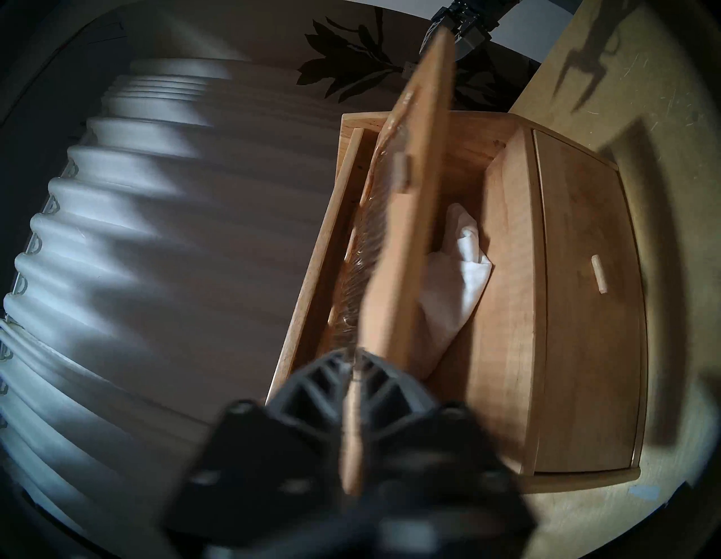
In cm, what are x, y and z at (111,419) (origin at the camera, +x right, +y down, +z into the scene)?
(-98.5, 56.8, 89.5)

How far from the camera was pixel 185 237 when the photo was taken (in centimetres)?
120.2

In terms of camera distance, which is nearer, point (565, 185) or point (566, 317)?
point (566, 317)

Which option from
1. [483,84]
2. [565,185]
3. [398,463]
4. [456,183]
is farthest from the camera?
[483,84]

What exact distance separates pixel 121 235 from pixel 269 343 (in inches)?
36.02

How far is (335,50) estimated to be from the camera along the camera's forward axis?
3.641 feet

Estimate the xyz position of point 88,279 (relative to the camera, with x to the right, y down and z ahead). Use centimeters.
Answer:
(-126.7, 0.5, 108.7)

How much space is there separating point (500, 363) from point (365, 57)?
55.08 inches

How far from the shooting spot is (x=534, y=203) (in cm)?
26.3

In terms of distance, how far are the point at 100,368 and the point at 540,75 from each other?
182.6 cm

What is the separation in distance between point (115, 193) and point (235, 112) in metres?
0.75

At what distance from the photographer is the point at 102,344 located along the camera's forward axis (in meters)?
1.01

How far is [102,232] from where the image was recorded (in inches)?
45.48

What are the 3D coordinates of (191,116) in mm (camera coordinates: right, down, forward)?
(-913, -895, 1360)

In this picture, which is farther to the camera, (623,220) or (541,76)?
(541,76)

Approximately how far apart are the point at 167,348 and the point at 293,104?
52.73 inches

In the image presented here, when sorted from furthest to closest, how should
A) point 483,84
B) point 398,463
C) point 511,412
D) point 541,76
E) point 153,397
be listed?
point 483,84 → point 153,397 → point 541,76 → point 511,412 → point 398,463

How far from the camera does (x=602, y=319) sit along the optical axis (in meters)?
0.22

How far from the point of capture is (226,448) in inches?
2.51

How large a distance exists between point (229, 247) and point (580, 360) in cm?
125.8

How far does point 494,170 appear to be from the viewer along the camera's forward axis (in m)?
0.35

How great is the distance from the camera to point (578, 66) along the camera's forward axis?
1.348 ft
